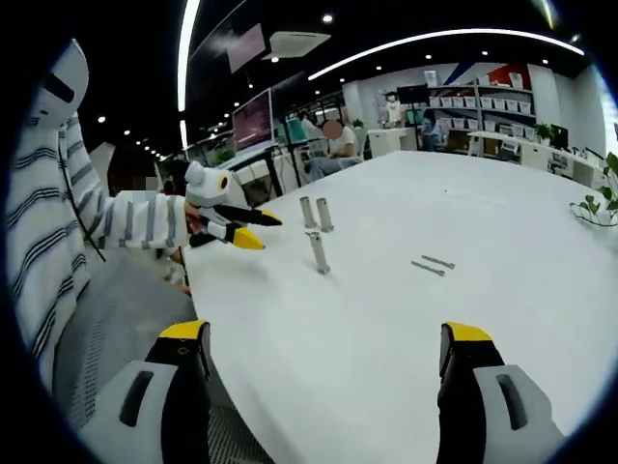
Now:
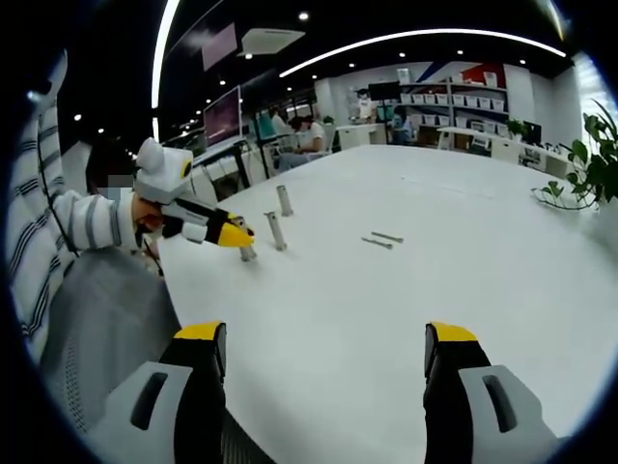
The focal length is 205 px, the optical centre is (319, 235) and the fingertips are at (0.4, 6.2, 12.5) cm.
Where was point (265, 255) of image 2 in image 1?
[305, 277]
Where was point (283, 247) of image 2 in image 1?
[326, 270]
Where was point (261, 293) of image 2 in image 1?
[300, 314]
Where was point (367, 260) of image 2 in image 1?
[417, 288]
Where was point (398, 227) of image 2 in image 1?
[442, 247]
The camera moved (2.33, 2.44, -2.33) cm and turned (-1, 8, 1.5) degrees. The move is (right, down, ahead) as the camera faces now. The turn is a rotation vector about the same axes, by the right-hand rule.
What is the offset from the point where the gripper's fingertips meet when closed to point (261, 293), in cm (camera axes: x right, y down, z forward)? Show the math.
Match in image 1: (300, 314)
Lens distortion: too large to triangulate
Estimated depth ≈ 24.7 cm
Right of the camera ≈ -7.4 cm
Down from the camera ≈ 7.4 cm
Offset = (right, down, depth) - fingertips = (-7.4, 7.4, 24.7) - (0.4, 6.2, 12.5) = (-7.8, 1.2, 12.2) cm
Is that point where the fingertips would close? no
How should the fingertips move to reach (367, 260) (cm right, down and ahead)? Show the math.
Match in image 1: (417, 288)
Lens distortion: too large to triangulate
Estimated depth ≈ 26.8 cm
Right of the camera ≈ 6.4 cm
Down from the camera ≈ 3.4 cm
Offset = (right, down, depth) - fingertips = (6.4, 3.4, 26.8) - (0.4, 6.2, 12.5) = (6.0, -2.8, 14.3) cm
Is that point where the fingertips would close? no
